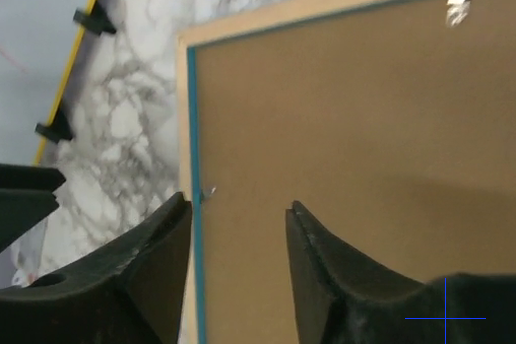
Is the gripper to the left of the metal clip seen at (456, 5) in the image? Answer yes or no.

Yes.

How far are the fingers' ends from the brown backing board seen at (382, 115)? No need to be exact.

About 12 centimetres.

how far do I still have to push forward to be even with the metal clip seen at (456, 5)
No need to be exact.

About 10 centimetres.

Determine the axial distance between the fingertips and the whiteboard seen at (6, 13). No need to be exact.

About 28 centimetres.

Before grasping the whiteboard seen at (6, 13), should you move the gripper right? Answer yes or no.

No.

